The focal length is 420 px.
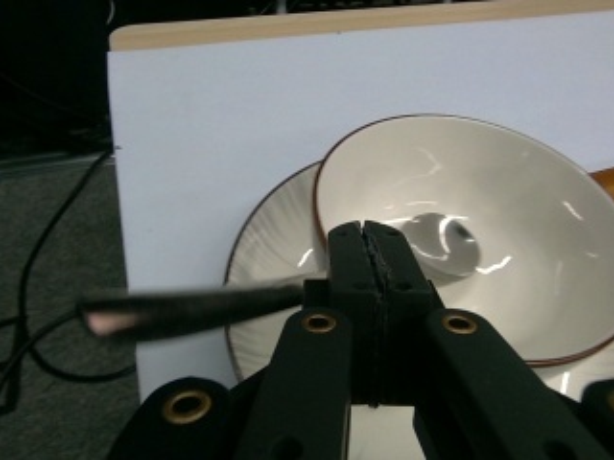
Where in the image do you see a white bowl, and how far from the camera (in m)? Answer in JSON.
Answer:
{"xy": [515, 221], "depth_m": 0.181}

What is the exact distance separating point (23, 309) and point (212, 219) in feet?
2.882

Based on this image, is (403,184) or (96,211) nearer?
(403,184)

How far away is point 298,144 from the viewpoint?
0.284 m

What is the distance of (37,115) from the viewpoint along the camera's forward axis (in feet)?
3.787

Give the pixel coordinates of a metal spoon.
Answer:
(198, 307)

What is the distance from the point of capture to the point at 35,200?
1.100 meters

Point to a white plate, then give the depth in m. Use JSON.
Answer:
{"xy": [269, 259], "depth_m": 0.191}

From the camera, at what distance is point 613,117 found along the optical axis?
33.2cm

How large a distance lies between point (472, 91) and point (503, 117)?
0.039m

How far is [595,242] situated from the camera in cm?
15.1

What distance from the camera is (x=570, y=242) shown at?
161 mm

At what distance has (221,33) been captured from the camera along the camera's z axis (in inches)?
16.31

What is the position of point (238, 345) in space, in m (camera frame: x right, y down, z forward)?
(-0.025, 0.043, 0.154)

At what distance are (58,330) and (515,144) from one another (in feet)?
3.129

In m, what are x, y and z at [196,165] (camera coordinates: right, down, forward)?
(-0.069, -0.040, 0.265)

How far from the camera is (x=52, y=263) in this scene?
0.981 metres

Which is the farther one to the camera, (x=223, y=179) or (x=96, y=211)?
(x=96, y=211)

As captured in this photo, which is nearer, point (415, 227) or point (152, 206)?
point (415, 227)

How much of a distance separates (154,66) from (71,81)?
1.013 meters
